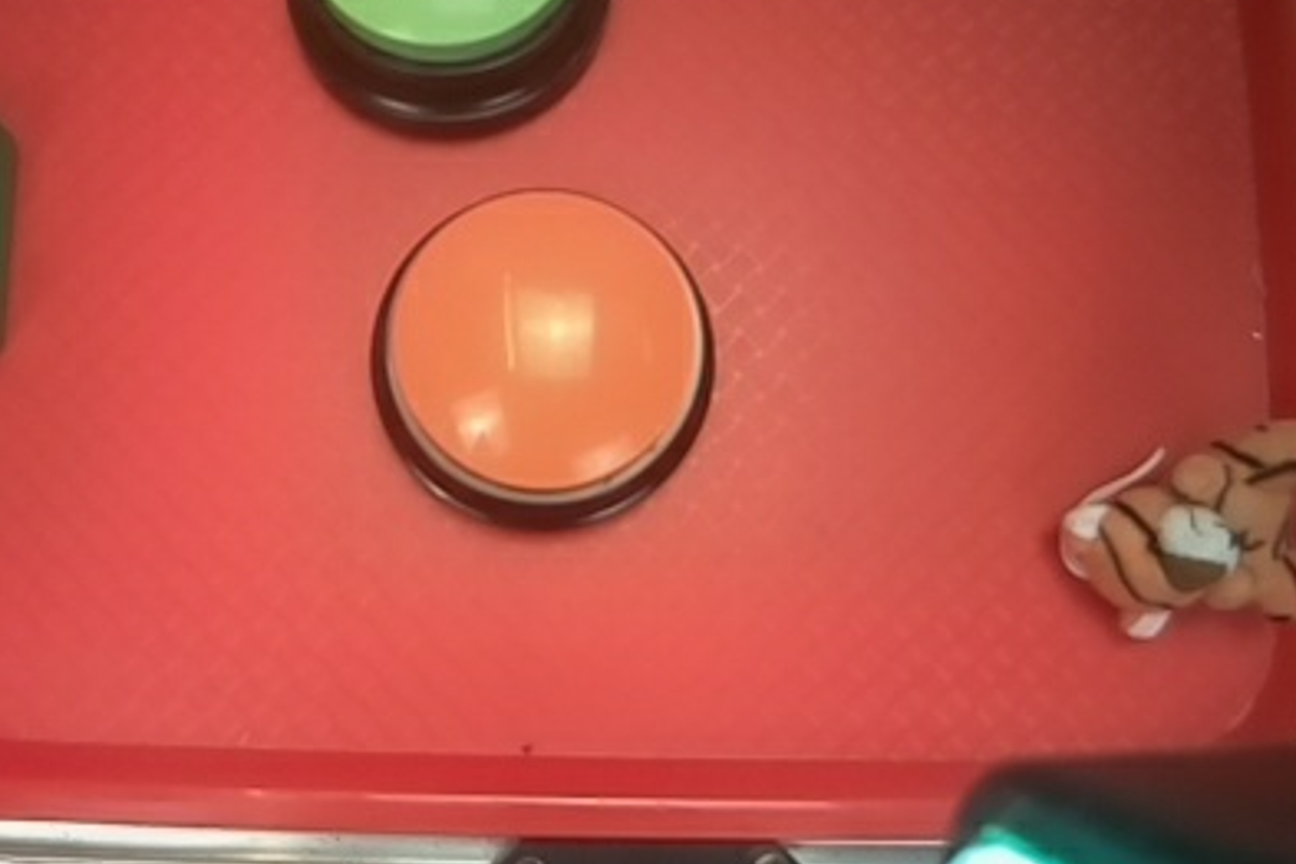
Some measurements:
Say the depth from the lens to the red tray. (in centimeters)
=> Its depth is about 28.6 centimetres.
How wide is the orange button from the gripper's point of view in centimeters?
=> About 7.9 centimetres, judging by the image.
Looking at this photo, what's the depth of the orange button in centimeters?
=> It's about 25.4 centimetres away.
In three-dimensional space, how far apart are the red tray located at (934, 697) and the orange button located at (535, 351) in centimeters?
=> Close to 13.9 centimetres.
